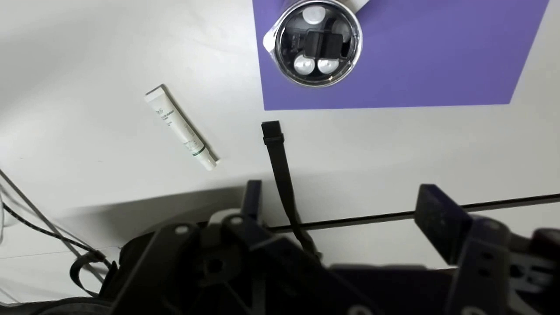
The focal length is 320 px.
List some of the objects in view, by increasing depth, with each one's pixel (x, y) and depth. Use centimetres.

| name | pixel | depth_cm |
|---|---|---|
| purple paper sheet | [415, 53] | 39.4 |
| white tube | [157, 99] | 44.4 |
| black strap | [273, 138] | 47.5 |
| black strap | [97, 256] | 67.2 |

